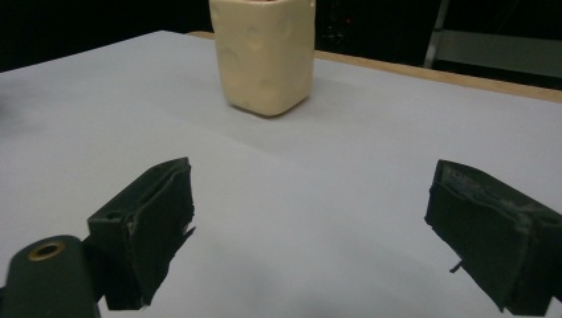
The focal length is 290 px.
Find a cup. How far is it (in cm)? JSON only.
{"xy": [264, 28], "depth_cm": 24.5}
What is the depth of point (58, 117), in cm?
32.4
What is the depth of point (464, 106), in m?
0.311
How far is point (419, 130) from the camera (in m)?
0.276
